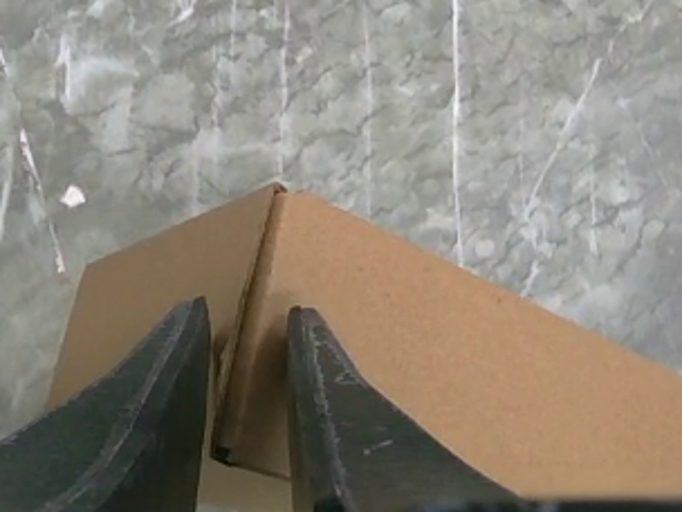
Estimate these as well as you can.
### Estimate the true distance between the box near <463, 362> and pixel <544, 445>.
0.027 m

### what is distance between pixel <43, 34> and pixel <41, 398>
0.097 m

### Guess how far pixel <544, 445> is from the lens.
0.185 m

### I'd like the distance from the camera to pixel <41, 398>.
0.216 m

### does the camera sit more than 0.24 m from the box near <463, 362>
No

